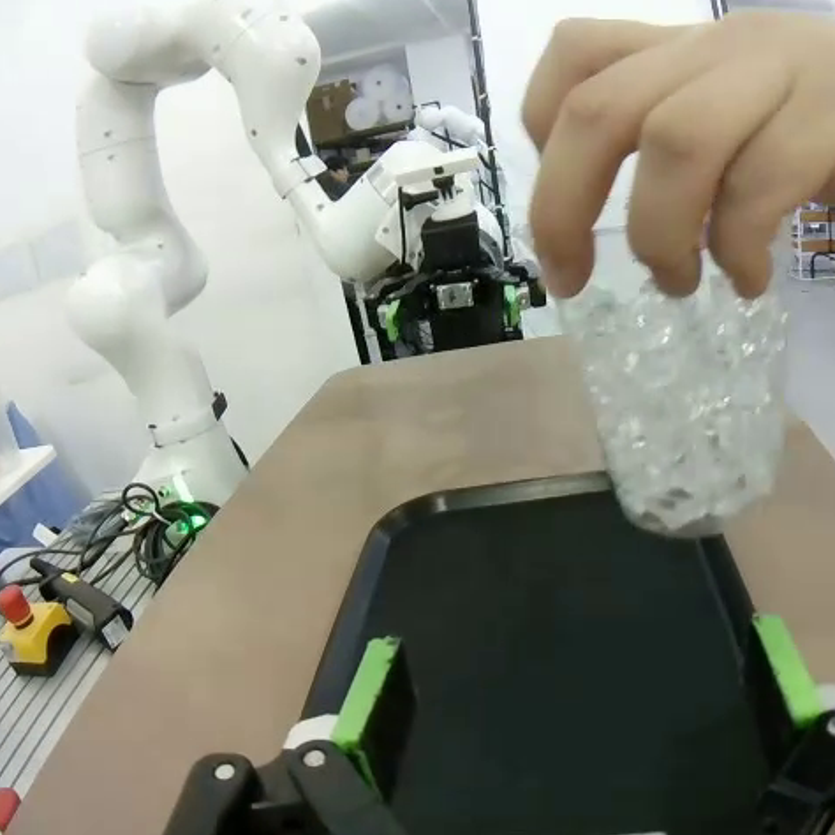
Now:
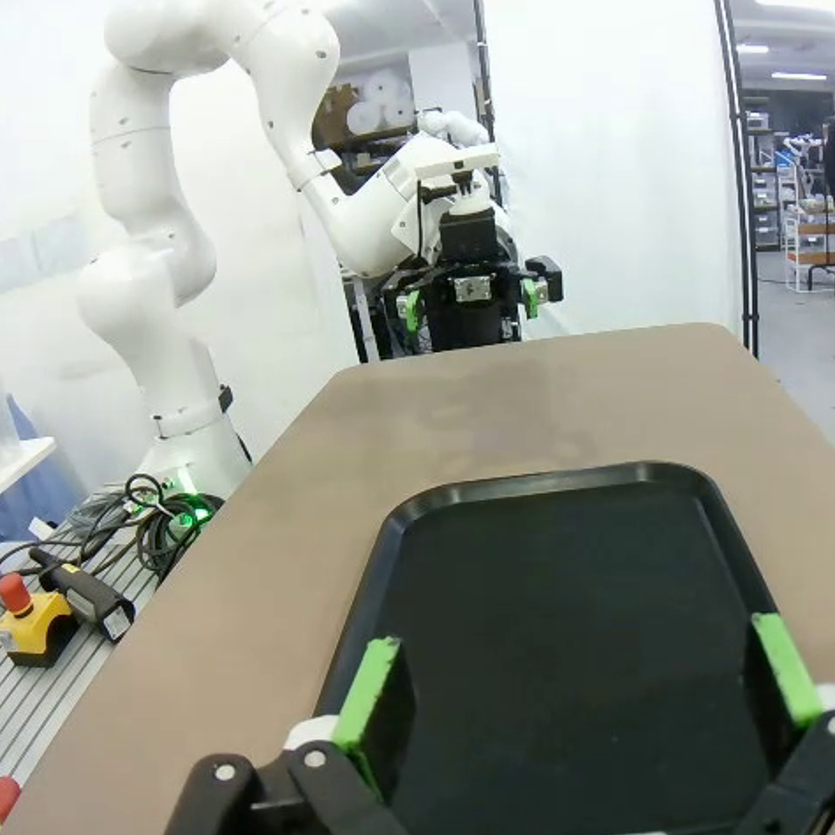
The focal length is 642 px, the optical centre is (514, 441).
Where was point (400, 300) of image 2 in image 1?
[381, 310]
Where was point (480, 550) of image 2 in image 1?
[464, 559]
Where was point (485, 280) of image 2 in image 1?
[467, 287]
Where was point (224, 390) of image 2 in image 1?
[218, 397]
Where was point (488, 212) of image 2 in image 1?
[471, 216]
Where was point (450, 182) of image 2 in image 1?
[431, 187]
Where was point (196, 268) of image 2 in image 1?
[186, 277]
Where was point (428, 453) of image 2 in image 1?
[418, 459]
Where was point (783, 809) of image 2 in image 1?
on the gripper
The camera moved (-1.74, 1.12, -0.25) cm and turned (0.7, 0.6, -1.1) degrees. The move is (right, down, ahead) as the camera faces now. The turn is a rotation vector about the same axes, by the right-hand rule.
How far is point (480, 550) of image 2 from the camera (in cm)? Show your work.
Match in image 1: (464, 559)
Lens distortion: small
Corrected for the turn = (464, 559) rotated by (-0.7, -0.6, 1.1) degrees = (455, 566)
Disparity in x = 455 − 480 = -25 px
Pixels from centre = 455 − 514 = -59 px
Depth = (focal length × move right − pixels from centre × move ahead) / disparity = (642 × (-1.74) − (-59) × (-0.25)) / (-25) = (-1117.08 − 14.75) / (-25) = -1131.83 / (-25) = 45.3 cm
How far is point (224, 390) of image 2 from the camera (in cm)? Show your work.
Match in image 1: (218, 397)
Lens distortion: too large to triangulate
Estimated depth ≈ 83.1 cm
